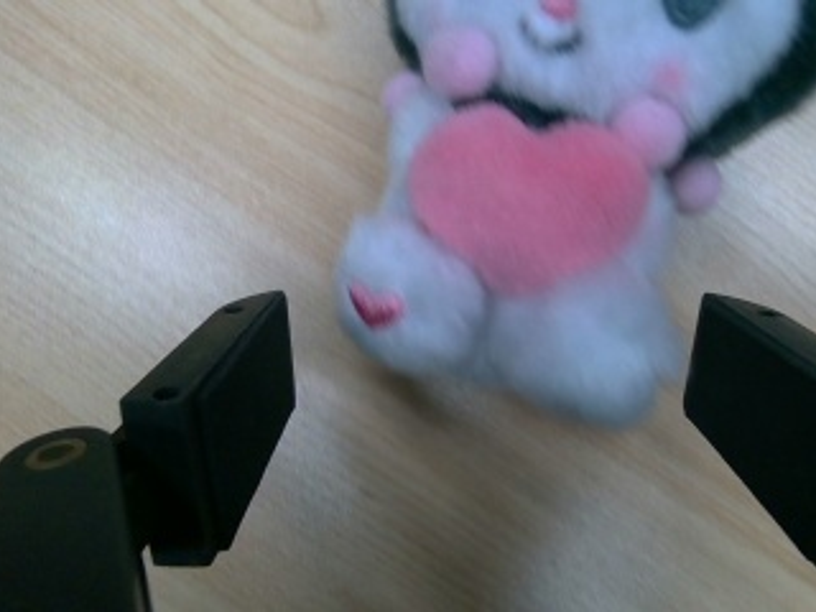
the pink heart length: 1.2 inches
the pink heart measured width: 0.8 inches
